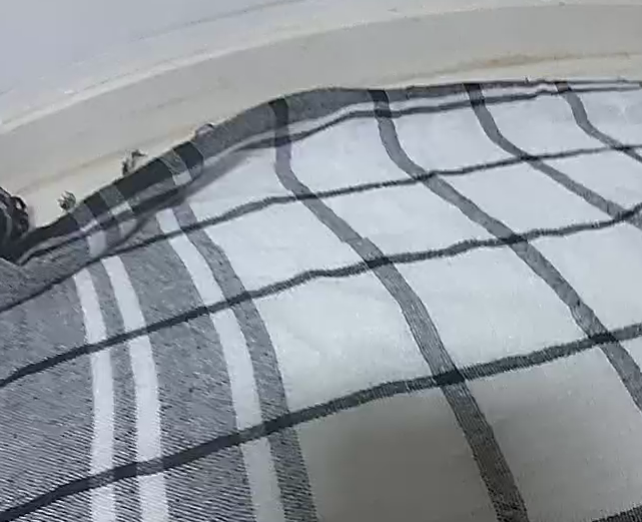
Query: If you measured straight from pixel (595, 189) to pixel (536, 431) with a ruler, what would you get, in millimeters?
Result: Estimated: 141 millimeters.
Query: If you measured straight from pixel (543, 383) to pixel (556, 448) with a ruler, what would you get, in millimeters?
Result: Estimated: 24 millimeters.
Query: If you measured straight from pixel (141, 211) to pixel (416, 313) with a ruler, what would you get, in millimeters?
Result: Estimated: 141 millimeters.
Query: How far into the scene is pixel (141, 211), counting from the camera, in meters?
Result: Pixel (141, 211) sits about 0.278 meters away.
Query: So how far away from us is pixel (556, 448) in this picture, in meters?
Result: I'd estimate 0.156 meters.
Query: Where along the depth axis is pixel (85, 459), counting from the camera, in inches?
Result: Estimated at 7.1 inches.
